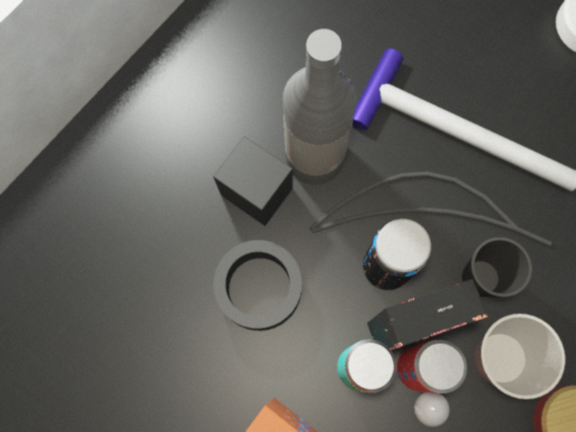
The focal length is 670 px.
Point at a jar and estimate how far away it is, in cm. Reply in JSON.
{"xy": [396, 254], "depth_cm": 70.0}
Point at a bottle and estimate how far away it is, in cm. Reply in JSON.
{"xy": [319, 112], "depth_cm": 66.0}
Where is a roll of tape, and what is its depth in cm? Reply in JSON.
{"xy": [244, 256], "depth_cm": 80.8}
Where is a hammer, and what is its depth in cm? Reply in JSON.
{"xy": [450, 123], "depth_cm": 85.6}
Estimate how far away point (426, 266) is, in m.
0.84
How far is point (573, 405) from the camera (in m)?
0.76
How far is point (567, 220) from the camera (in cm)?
84.9
